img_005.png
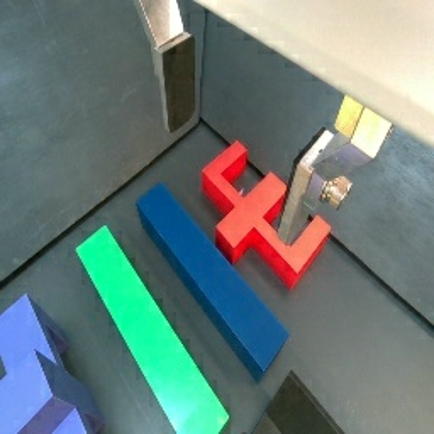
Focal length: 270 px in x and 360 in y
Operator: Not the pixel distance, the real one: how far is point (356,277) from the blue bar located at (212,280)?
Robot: Somewhere around 0.175 m.
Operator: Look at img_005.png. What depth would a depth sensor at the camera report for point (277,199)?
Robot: Point (277,199) sits about 0.327 m away.
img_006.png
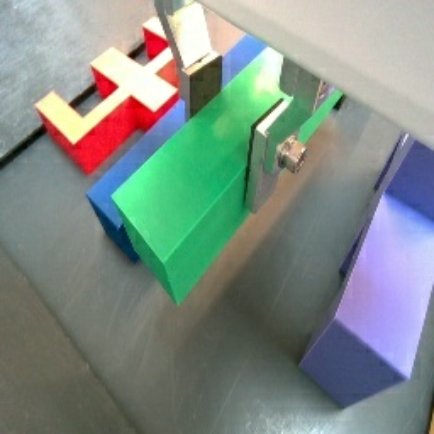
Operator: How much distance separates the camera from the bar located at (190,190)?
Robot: About 0.129 m.
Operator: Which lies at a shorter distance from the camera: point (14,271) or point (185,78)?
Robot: Going with point (185,78).
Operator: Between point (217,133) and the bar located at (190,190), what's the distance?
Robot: My estimate is 0.032 m.
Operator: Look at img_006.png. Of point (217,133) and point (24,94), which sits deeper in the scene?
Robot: That would be point (24,94).
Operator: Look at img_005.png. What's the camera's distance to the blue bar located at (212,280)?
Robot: About 0.270 m from the camera.
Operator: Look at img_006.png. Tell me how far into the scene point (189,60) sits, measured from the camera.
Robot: 0.147 m.
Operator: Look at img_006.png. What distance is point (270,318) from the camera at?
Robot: Point (270,318) sits about 0.179 m away.
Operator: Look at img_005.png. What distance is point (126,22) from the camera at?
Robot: Depth: 0.358 m.
